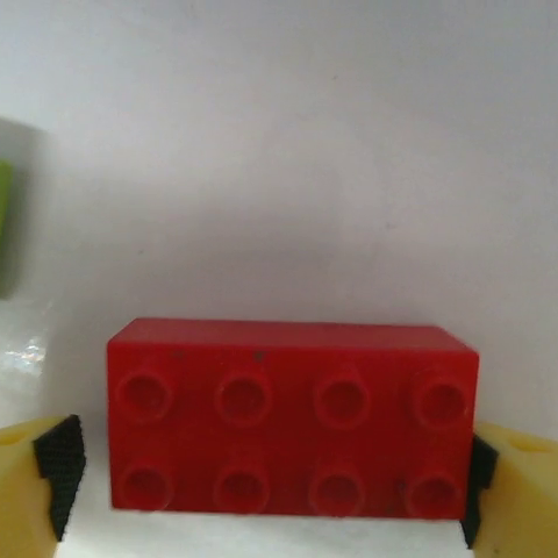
Estimate the red lego's real width, not how big it looks in the image. [meters] Return JSON. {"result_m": 0.034}
Next: overall length of the red lego. [meters] Return JSON. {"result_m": 0.063}
